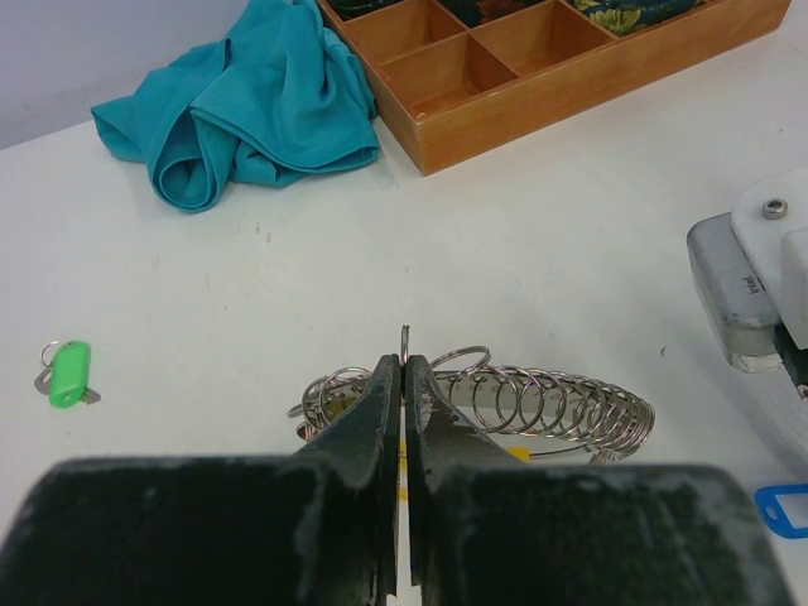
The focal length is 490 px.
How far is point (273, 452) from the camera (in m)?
0.273
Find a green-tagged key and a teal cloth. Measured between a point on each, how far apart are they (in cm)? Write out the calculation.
Green-tagged key: at (67, 374), depth: about 31.6 cm
Teal cloth: at (254, 106), depth: about 36.8 cm
Offset in the image plane: about 22.0 cm
Depth offset = 36.8 - 31.6 = 5.2 cm
Distance = sqrt(offset in the image plane^2 + depth offset^2) = sqrt(22.0^2 + 5.2^2) = 22.6 cm
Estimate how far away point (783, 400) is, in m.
0.250
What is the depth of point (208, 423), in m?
0.287
